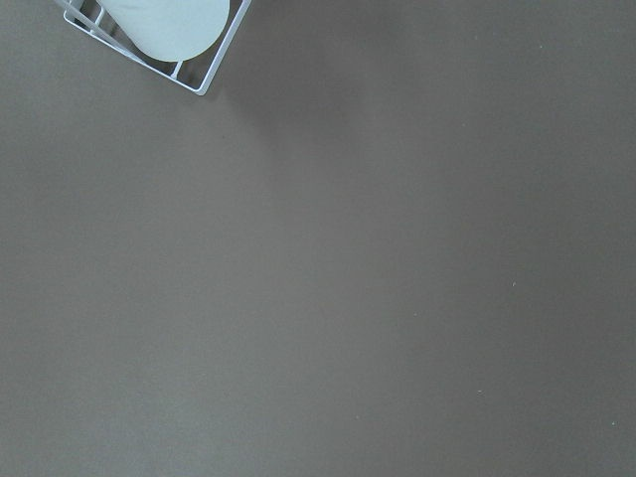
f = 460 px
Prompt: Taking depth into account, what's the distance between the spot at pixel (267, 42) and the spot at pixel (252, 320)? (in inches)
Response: ~9.6 inches

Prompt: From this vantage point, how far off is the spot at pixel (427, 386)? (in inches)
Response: ~16.5 inches

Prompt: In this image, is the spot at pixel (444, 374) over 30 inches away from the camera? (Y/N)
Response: N

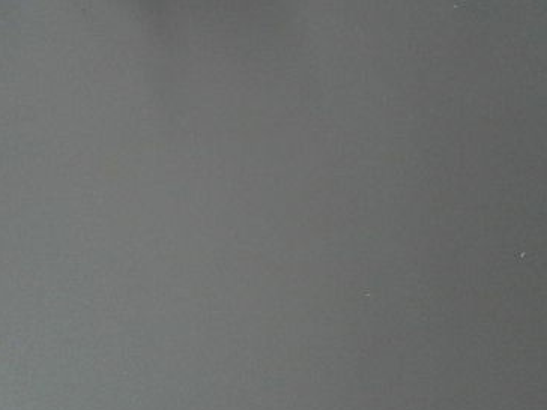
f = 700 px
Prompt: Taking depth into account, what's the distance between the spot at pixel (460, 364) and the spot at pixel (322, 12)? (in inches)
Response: ~8.6 inches

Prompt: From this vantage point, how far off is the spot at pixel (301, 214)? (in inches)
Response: ~16.0 inches

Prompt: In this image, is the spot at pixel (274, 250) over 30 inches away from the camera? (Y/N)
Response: N

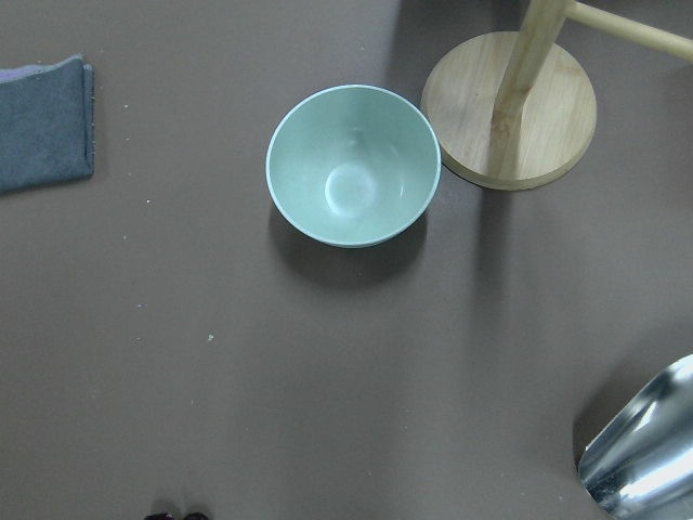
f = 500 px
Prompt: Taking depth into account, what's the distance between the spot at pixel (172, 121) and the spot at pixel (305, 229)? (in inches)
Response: ~7.5 inches

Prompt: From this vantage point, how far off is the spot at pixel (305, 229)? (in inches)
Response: ~14.7 inches

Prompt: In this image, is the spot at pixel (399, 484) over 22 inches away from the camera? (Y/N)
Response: N

